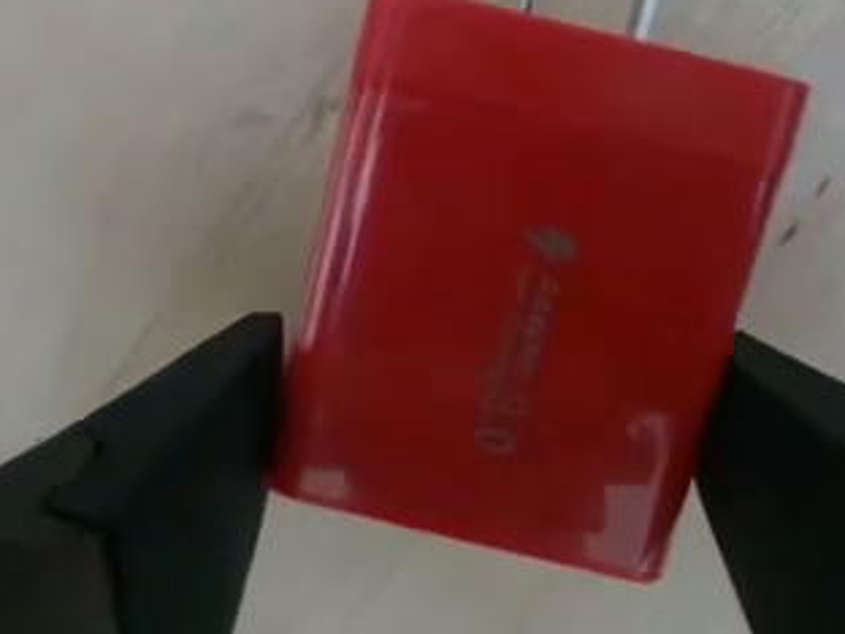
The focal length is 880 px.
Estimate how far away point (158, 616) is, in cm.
6.8
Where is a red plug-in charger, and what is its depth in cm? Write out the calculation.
Location: (559, 161)
Opposite edges: (335, 164), (747, 267)
Size in pixels = √((747 − 335)² + (267 − 164)²) = 425 px
Real size ≈ 4.4 cm
Distance = focal length × real size / size in pixels = 880 × 4.4 / 425 = 9.1 cm
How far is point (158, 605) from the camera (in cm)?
6.8
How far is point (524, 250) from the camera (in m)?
0.091
